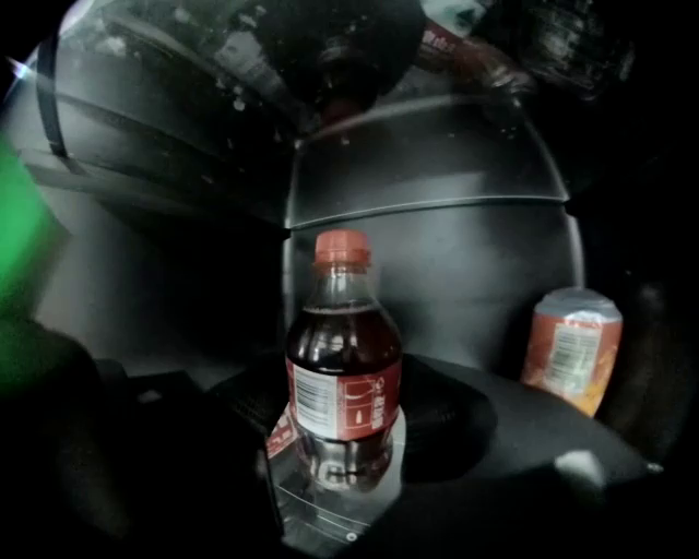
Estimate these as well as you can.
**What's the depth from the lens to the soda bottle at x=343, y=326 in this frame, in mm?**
71mm.

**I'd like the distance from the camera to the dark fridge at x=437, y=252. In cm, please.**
12.0cm.

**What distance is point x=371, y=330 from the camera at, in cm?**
7.3cm.

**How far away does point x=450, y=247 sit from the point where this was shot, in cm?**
11.5cm.

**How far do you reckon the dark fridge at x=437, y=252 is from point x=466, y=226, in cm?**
3.2cm.

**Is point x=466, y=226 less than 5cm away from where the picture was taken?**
No.

